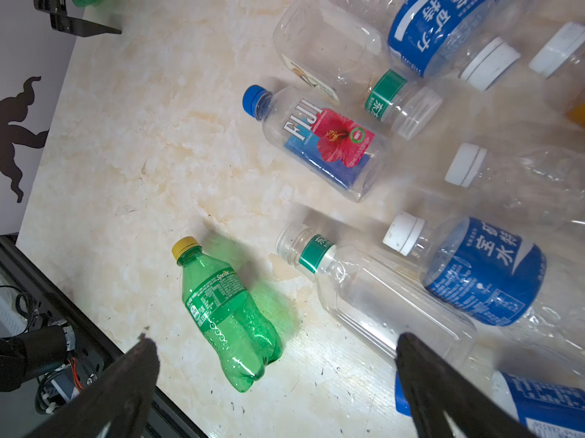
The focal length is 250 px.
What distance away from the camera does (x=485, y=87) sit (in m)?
0.196

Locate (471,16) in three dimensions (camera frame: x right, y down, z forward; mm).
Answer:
(129, -137, 181)

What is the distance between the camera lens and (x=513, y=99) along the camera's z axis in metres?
0.220

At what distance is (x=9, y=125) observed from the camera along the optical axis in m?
0.444

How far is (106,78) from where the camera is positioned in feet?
1.310

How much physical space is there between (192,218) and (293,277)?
15.8 cm

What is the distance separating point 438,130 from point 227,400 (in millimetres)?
358

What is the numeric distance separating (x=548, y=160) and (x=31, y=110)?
0.806 meters

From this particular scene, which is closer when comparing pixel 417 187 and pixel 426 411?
pixel 426 411

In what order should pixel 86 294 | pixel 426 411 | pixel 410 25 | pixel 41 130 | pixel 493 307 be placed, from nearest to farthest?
pixel 426 411 < pixel 493 307 < pixel 410 25 < pixel 86 294 < pixel 41 130

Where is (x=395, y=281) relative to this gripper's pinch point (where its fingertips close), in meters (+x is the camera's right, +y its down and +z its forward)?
(0.084, -0.002, 0.098)

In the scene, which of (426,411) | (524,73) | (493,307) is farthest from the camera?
(524,73)

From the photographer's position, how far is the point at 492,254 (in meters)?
0.170

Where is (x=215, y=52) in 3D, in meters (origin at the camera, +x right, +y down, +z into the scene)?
(-0.108, -0.219, 0.326)

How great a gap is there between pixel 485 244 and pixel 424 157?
9.7 cm

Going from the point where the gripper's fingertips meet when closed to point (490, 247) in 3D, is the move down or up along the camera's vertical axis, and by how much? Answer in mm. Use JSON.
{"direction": "up", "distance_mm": 29}

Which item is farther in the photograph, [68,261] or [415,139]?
[68,261]

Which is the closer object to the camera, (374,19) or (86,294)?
(374,19)

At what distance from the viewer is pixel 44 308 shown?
0.404 meters

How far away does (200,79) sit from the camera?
332 millimetres

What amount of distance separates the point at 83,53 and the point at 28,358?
1.594 ft

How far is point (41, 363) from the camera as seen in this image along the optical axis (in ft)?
1.076

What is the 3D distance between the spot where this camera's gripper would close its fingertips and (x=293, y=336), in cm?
19.2

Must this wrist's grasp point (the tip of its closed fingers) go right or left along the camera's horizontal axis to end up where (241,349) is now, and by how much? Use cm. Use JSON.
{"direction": "left", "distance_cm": 4.1}

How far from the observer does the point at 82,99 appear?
16.52 inches

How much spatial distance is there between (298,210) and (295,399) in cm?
18.8

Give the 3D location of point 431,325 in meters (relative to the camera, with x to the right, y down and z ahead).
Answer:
(0.094, 0.068, 0.178)
